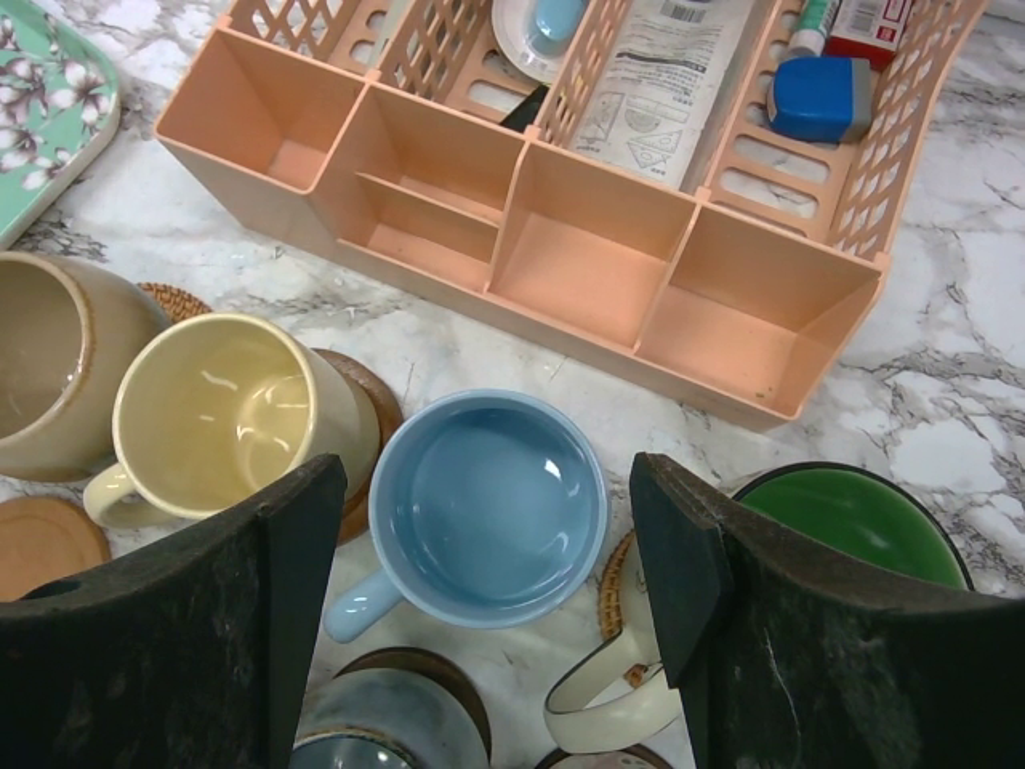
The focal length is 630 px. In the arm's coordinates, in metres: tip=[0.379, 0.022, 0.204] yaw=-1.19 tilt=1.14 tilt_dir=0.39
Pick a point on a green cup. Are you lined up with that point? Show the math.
Green cup: pixel (841, 505)
Going straight down, the gripper lands at: (508, 512)
Gap right in the image: about 0.133 m
Gap up in the image: about -0.005 m
Image right, in the arm's axes = (cos(yaw), sin(yaw)) = (cos(-1.19), sin(-1.19)) = (0.372, -0.928)
Image up, in the arm's axes = (-sin(yaw), cos(yaw)) = (0.928, 0.372)
Move = gap right * image right + gap up * image up = 0.133 * (0.372, -0.928) + (-0.005) * (0.928, 0.372) = (0.045, -0.125) m
New position = tip + move = (0.379, 0.022) + (0.045, -0.125) = (0.424, -0.103) m
Distance to move = sqrt(0.045^2 + (-0.125)^2) = 0.133 m
Lined up (within 0.02 m)? 0.133 >= 0.02, so no
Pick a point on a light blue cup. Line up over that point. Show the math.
Light blue cup: pixel (489, 500)
Going straight down, the gripper lands at: (508, 512)
Gap right in the image: about -0.009 m
Gap up in the image: about 0.006 m
Image right, in the arm's axes = (cos(yaw), sin(yaw)) = (cos(-1.19), sin(-1.19)) = (0.372, -0.928)
Image up, in the arm's axes = (-sin(yaw), cos(yaw)) = (0.928, 0.372)
Move = gap right * image right + gap up * image up = -0.009 * (0.372, -0.928) + 0.006 * (0.928, 0.372) = (0.002, 0.011) m
New position = tip + move = (0.379, 0.022) + (0.002, 0.011) = (0.381, 0.033) m
Distance to move = sqrt(0.002^2 + 0.011^2) = 0.011 m
Already lined up (within 0.02 m)? 0.011 < 0.02, so yes
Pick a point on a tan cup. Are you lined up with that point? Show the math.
Tan cup: pixel (226, 404)
Going straight down, the gripper lands at: (508, 512)
Gap right in the image: about -0.136 m
Gap up in the image: about 0.052 m
Image right, in the arm's axes = (cos(yaw), sin(yaw)) = (cos(-1.19), sin(-1.19)) = (0.372, -0.928)
Image up, in the arm's axes = (-sin(yaw), cos(yaw)) = (0.928, 0.372)
Move = gap right * image right + gap up * image up = -0.136 * (0.372, -0.928) + 0.052 * (0.928, 0.372) = (-0.002, 0.146) m
New position = tip + move = (0.379, 0.022) + (-0.002, 0.146) = (0.377, 0.168) m
Distance to move = sqrt((-0.002)^2 + 0.146^2) = 0.146 m
Lined up (within 0.02 m)? 0.146 >= 0.02, so no
